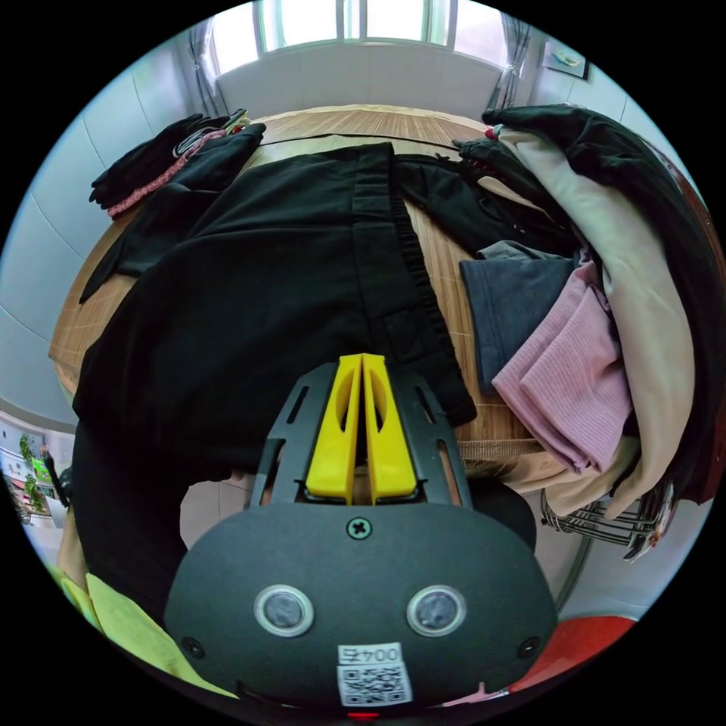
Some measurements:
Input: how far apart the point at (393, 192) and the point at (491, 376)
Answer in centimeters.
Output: 32.3 cm
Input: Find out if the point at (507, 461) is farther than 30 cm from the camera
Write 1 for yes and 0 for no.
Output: 0
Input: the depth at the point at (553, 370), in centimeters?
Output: 15.9 cm
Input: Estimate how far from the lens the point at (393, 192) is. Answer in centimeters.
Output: 27.8 cm
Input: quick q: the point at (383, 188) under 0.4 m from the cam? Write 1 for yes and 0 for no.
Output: 1
